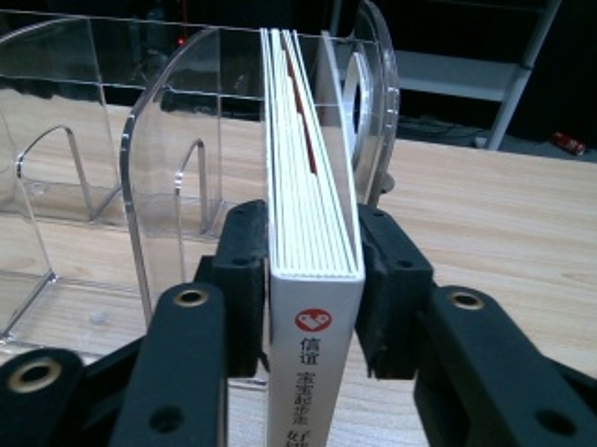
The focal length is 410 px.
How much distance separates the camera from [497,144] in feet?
5.73

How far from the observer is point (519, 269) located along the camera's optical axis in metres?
0.28

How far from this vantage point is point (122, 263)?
0.810 feet

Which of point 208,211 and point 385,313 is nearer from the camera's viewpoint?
point 385,313

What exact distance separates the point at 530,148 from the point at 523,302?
6.432 ft

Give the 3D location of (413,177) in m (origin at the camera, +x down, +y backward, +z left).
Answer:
(-0.040, -0.358, -0.099)

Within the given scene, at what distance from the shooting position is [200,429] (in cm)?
4.5

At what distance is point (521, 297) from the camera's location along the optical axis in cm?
25.8

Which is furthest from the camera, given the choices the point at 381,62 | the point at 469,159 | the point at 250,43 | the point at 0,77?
the point at 469,159

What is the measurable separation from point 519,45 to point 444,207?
1644 millimetres

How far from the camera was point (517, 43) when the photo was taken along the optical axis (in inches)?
63.95

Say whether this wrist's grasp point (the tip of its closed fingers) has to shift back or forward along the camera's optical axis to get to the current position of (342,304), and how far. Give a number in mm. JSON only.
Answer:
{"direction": "back", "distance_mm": 35}

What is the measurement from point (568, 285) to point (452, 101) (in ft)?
5.87

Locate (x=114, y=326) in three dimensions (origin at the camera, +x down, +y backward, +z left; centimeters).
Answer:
(5.5, -20.9, 9.8)

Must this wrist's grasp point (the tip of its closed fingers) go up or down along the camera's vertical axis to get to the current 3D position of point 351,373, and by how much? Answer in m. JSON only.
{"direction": "down", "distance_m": 0.068}

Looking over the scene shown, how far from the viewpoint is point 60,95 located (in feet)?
0.70

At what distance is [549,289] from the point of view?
26.5cm

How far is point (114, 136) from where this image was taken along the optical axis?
0.37 m

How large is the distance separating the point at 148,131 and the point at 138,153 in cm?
1.0

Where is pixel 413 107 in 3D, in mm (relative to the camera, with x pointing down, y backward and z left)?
(-541, -1916, -529)

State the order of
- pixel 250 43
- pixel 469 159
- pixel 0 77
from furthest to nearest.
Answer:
pixel 469 159 > pixel 250 43 > pixel 0 77

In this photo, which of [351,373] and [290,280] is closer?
[290,280]

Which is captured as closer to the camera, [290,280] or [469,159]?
[290,280]

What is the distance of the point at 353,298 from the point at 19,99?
19.2cm

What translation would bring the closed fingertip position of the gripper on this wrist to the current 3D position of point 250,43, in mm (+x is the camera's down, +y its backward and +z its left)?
(-106, -110, 28)

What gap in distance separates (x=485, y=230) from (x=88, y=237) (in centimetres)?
28.3

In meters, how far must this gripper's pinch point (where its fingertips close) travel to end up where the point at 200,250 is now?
0.16
